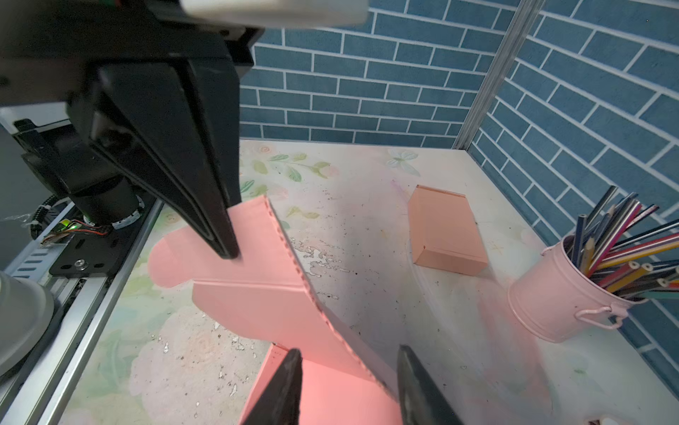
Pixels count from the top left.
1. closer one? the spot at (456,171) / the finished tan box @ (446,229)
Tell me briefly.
The nearer one is the finished tan box @ (446,229).
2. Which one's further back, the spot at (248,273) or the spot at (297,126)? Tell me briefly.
The spot at (297,126) is more distant.
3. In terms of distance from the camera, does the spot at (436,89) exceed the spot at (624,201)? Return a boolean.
true
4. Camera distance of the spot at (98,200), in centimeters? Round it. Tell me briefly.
32 centimetres, roughly.
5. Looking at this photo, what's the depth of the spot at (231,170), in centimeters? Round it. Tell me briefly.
I'd estimate 11 centimetres.
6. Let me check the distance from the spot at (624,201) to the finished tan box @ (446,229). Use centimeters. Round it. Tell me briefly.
That's roughly 21 centimetres.
